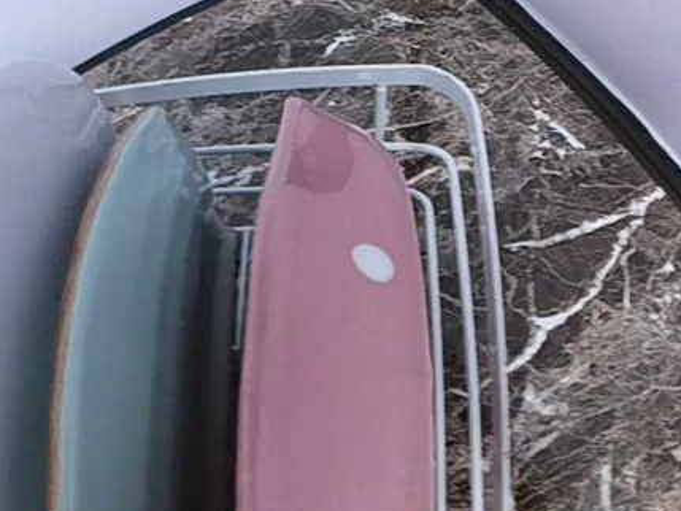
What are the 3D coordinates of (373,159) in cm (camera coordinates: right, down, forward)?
(0.6, -1.7, 9.8)

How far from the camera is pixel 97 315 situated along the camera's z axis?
72 millimetres

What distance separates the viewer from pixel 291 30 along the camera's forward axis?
359 mm

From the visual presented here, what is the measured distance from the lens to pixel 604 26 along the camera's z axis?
364 mm

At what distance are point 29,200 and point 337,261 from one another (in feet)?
0.175

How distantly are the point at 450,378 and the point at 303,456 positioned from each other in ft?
0.683

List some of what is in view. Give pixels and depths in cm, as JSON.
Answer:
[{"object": "pale-green plate", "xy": [124, 448], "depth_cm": 6.9}, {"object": "pink dotted plate", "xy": [323, 432], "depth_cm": 6.5}]

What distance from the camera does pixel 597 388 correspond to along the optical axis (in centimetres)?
25.2

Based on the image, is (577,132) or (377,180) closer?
(377,180)

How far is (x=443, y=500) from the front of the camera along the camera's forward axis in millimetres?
234

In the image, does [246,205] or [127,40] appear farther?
[127,40]

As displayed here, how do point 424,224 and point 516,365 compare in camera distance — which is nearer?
point 516,365

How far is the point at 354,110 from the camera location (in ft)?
1.074

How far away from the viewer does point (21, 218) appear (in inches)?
3.11

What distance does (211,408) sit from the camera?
9.8cm

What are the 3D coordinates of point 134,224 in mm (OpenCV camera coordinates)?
(-35, -6, 88)

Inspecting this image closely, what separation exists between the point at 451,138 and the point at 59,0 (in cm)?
29.4

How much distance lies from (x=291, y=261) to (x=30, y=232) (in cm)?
4.4
